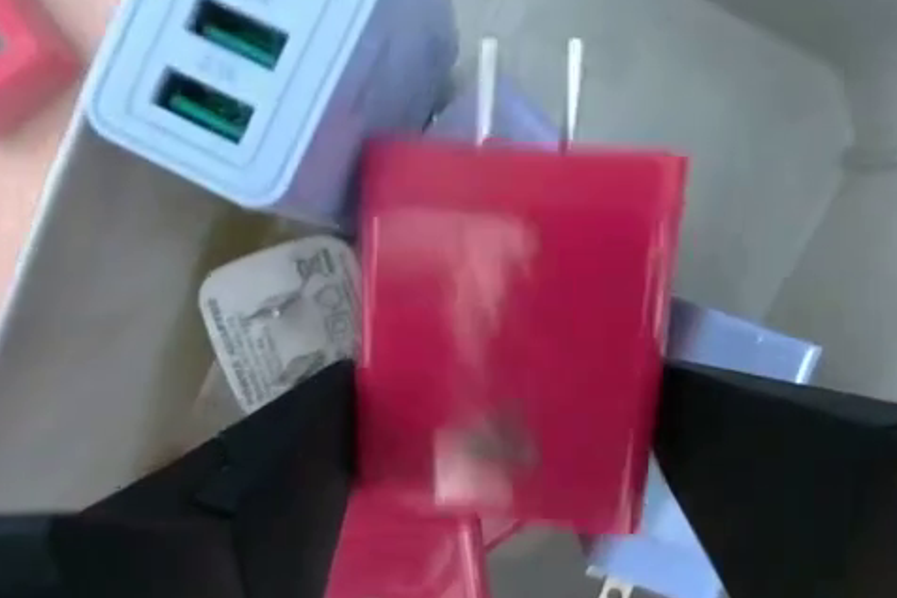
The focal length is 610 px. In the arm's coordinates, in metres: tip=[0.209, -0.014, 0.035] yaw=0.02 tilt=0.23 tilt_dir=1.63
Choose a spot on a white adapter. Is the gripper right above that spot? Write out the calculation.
White adapter: pixel (279, 331)
Spot straight below the gripper: (509, 387)
Error right in the picture ≈ -0.043 m
Error up in the picture ≈ 0.008 m
Picture right, in the arm's axes = (cos(yaw), sin(yaw)) = (cos(0.02), sin(0.02)) = (1.000, 0.020)
Picture up, in the arm's axes = (-sin(yaw), cos(yaw)) = (-0.020, 1.000)
Move = error right × picture right + error up × picture up = -0.043 × (1.000, 0.020) + 0.008 × (-0.020, 1.000) = (-0.043, 0.007) m
Goal = tip + move = (0.209, -0.014) + (-0.043, 0.007) = (0.166, -0.007) m
Length of the move = √((-0.043)² + 0.007²) = 0.044 m
Lined up (within 0.02 m)? 0.044 ≥ 0.02, so no
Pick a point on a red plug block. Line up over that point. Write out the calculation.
Red plug block: pixel (509, 304)
Spot straight below the gripper: (509, 387)
Error right in the picture ≈ -0.003 m
Error up in the picture ≈ 0.018 m
Picture right, in the arm's axes = (cos(yaw), sin(yaw)) = (cos(0.02), sin(0.02)) = (1.000, 0.020)
Picture up, in the arm's axes = (-sin(yaw), cos(yaw)) = (-0.020, 1.000)
Move = error right × picture right + error up × picture up = -0.003 × (1.000, 0.020) + 0.018 × (-0.020, 1.000) = (-0.003, 0.018) m
Goal = tip + move = (0.209, -0.014) + (-0.003, 0.018) = (0.206, 0.004) m
Length of the move = √((-0.003)² + 0.018²) = 0.018 m
Lined up already (within 0.02 m)? 0.018 < 0.02, so yes
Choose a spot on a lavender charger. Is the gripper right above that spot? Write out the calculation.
Lavender charger: pixel (274, 78)
Spot straight below the gripper: (509, 387)
Error right in the picture ≈ -0.032 m
Error up in the picture ≈ 0.047 m
Picture right, in the arm's axes = (cos(yaw), sin(yaw)) = (cos(0.02), sin(0.02)) = (1.000, 0.020)
Picture up, in the arm's axes = (-sin(yaw), cos(yaw)) = (-0.020, 1.000)
Move = error right × picture right + error up × picture up = -0.032 × (1.000, 0.020) + 0.047 × (-0.020, 1.000) = (-0.033, 0.046) m
Goal = tip + move = (0.209, -0.014) + (-0.033, 0.046) = (0.176, 0.032) m
Length of the move = √((-0.033)² + 0.046²) = 0.057 m
Lined up (within 0.02 m)? 0.057 ≥ 0.02, so no
